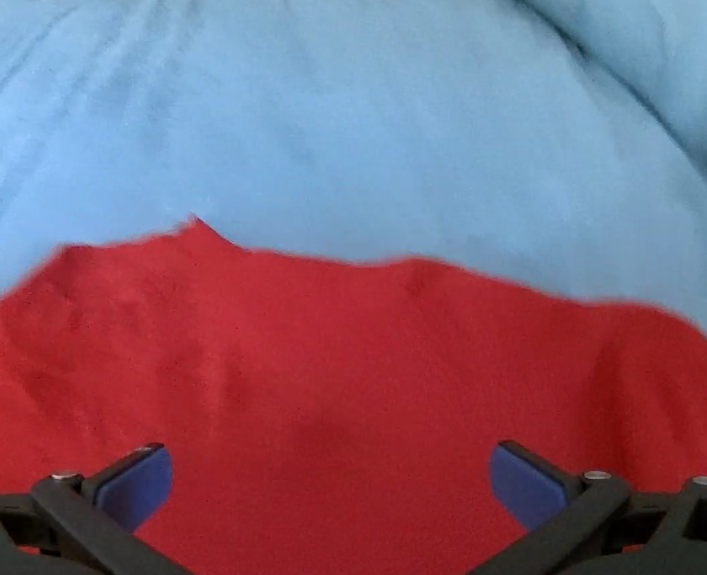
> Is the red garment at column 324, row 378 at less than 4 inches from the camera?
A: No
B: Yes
A
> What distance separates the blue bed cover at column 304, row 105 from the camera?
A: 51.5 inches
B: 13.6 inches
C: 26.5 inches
B
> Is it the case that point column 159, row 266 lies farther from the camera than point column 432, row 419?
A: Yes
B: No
A
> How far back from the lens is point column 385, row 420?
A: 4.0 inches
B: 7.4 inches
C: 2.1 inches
B
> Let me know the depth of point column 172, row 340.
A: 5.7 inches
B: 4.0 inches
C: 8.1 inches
C
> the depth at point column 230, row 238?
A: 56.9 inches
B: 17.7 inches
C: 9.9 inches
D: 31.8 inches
C
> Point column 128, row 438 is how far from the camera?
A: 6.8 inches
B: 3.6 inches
A
